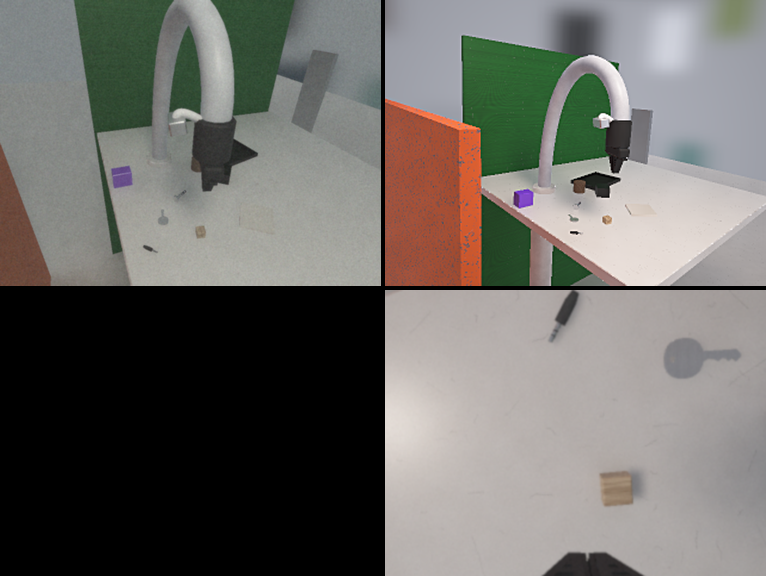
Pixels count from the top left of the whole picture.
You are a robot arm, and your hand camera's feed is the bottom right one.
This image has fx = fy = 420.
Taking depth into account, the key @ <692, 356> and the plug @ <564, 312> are 9.1 centimetres apart.
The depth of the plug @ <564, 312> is 28.2 centimetres.
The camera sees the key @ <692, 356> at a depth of 29.4 centimetres.
